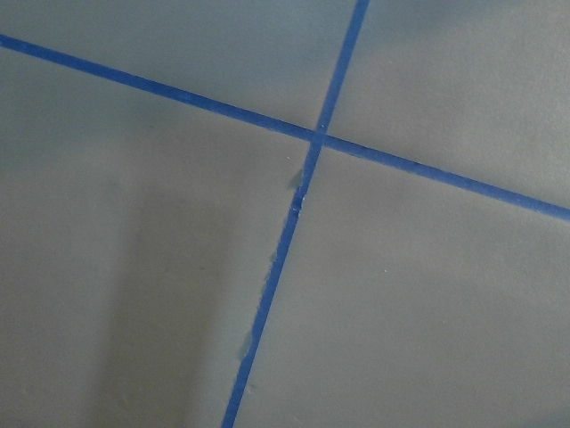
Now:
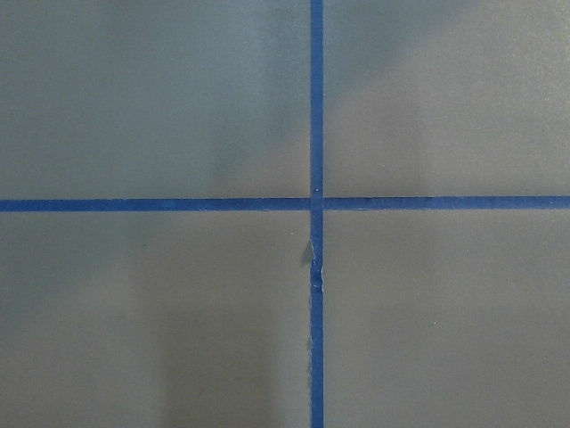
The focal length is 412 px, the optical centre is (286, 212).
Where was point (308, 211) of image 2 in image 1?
[309, 143]
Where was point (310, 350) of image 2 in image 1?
[272, 263]
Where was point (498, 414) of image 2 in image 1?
[412, 361]
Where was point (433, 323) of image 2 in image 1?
[384, 271]
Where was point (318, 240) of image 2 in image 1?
[309, 170]
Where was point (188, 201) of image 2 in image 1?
[203, 99]
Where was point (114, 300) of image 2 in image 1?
[111, 168]
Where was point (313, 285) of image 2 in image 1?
[292, 209]
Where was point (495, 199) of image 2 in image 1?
[473, 182]
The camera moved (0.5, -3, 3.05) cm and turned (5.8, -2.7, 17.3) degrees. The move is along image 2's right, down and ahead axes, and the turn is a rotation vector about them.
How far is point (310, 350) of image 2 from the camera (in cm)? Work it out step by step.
In image 1: (272, 263)
Lens distortion: small
With the camera's turn undone = (272, 263) rotated by (-5.8, 2.7, -17.3) degrees = (313, 304)
Shift in y = 304 − 350 = -46 px
Pixels from centre = 304 − 212 = 92 px
Depth = (focal length × move down − pixels from centre × move ahead) ÷ shift = (412 × (-3) − 92 × 3.05) ÷ (-46) = (-1236 − 280.6) ÷ (-46) = -1516.6 ÷ (-46) = 33.0 cm
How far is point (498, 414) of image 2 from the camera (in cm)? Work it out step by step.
In image 1: (412, 361)
Lens distortion: small
With the camera's turn undone = (412, 361) rotated by (-5.8, 2.7, -17.3) degrees = (486, 362)
Shift in y = 362 − 414 = -52 px
Pixels from centre = 362 − 212 = 150 px
Depth = (focal length × move down − pixels from centre × move ahead) ÷ shift = (412 × (-3) − 150 × 3.05) ÷ (-52) = (-1236 − 457.5) ÷ (-52) = -1693.5 ÷ (-52) = 32.6 cm
